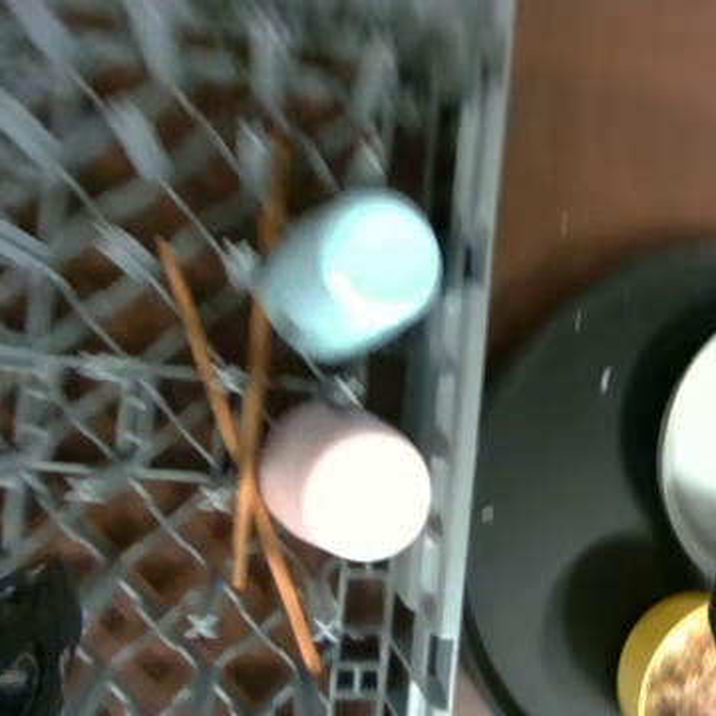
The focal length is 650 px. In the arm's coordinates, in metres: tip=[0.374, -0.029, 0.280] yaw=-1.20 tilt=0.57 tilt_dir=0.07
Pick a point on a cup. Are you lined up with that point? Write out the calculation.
Cup: at (351, 271)
Where the gripper would land: (313, 474)
Gap right in the picture ≈ 0.013 m
Gap up in the picture ≈ 0.085 m
Picture right, in the arm's axes = (cos(yaw), sin(yaw)) = (cos(-1.20), sin(-1.20)) = (0.362, -0.932)
Picture up, in the arm's axes = (-sin(yaw), cos(yaw)) = (0.932, 0.362)
Move = gap right · picture right + gap up · picture up = 0.013 · (0.362, -0.932) + 0.085 · (0.932, 0.362) = (0.084, 0.019) m
New position = tip + move = (0.374, -0.029) + (0.084, 0.019) = (0.458, -0.010) m
Length of the move = √(0.084² + 0.019²) = 0.086 m
Lined up (within 0.02 m)? 0.086 ≥ 0.02, so no
